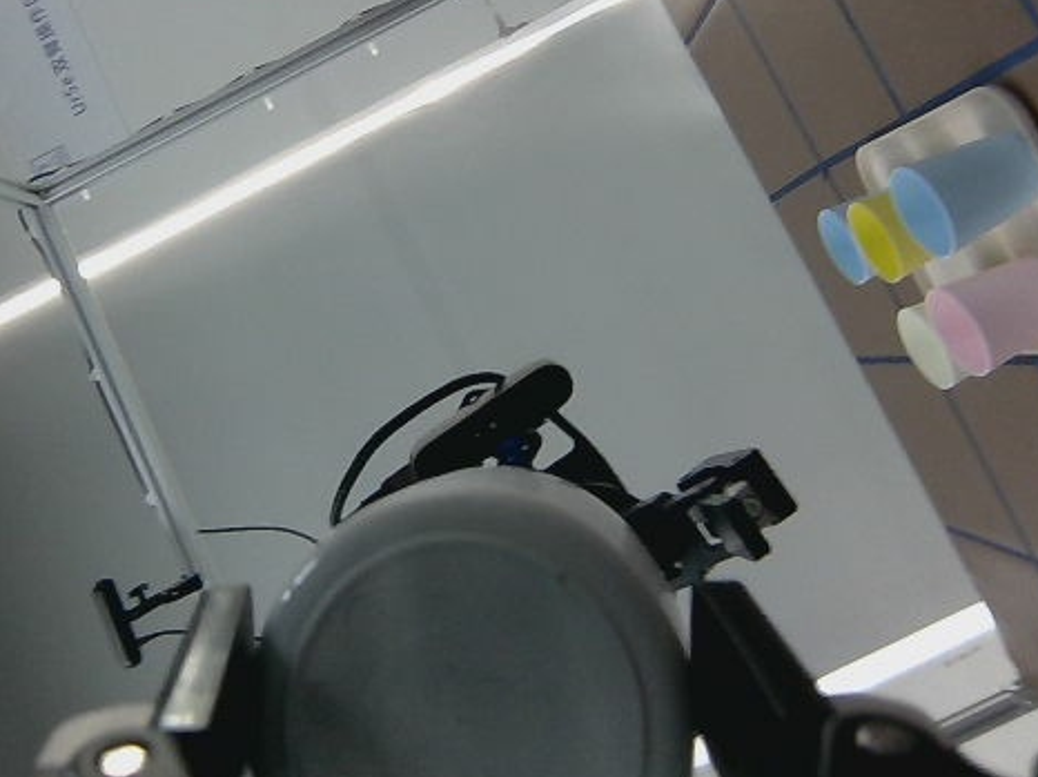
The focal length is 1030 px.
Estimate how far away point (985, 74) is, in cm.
76.8
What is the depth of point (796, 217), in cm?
132.5
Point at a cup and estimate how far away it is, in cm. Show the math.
Pixel: (965, 190)
Edges: (949, 153), (993, 225)
Size in the image = sqrt((993 - 949)^2 + (225 - 153)^2) = 84 px
Actual size: about 6.2 cm
Distance = focal length * actual size / size in the image = 1030 * 6.2 / 84 = 76.0 cm
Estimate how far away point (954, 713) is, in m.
1.331
